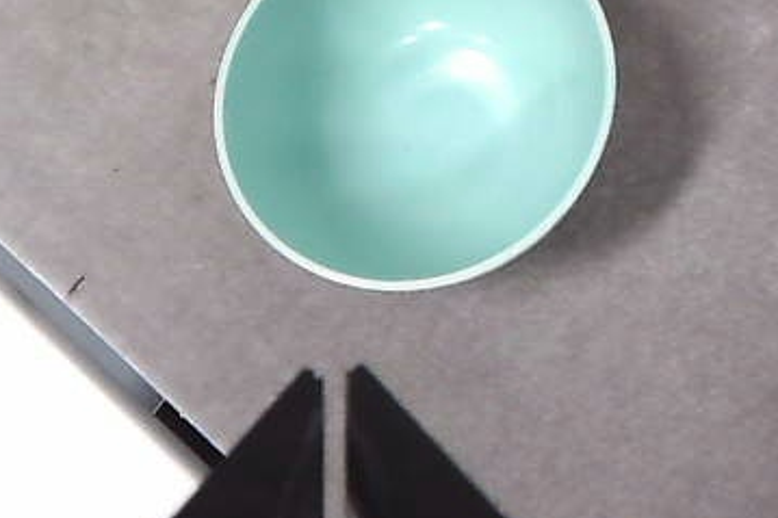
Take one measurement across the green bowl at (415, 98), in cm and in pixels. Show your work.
Actual size ≈ 11.9 cm
Opposite edges: (215, 98), (614, 98)
Size in the image = 614 - 215 = 399 px
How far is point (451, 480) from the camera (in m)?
0.092
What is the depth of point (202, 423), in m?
0.335
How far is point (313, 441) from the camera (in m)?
0.102
